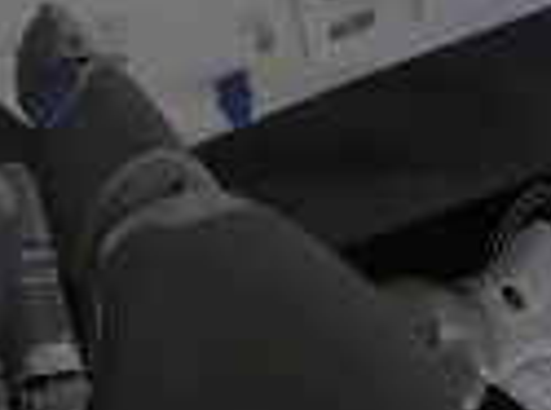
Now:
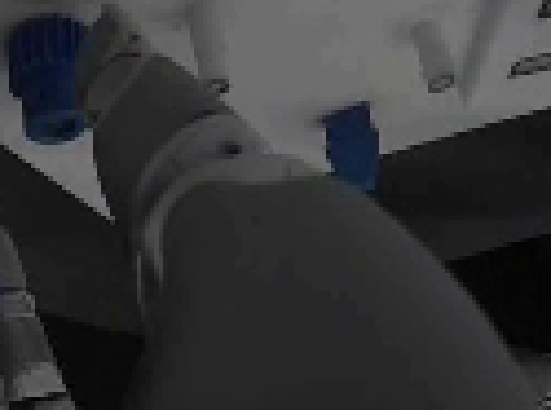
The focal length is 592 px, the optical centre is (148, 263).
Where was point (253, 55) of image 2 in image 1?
[149, 45]
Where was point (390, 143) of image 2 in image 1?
[267, 103]
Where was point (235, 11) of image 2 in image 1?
[129, 20]
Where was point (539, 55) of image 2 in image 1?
[346, 20]
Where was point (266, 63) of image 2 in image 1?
[160, 50]
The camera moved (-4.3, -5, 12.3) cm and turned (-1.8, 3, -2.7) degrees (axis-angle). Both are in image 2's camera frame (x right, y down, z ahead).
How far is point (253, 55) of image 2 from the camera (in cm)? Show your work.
In image 1: (149, 45)
Lens distortion: too large to triangulate
Estimated depth ≈ 17.8 cm
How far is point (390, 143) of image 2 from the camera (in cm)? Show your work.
In image 1: (267, 103)
Lens distortion: too large to triangulate
Estimated depth ≈ 26.4 cm
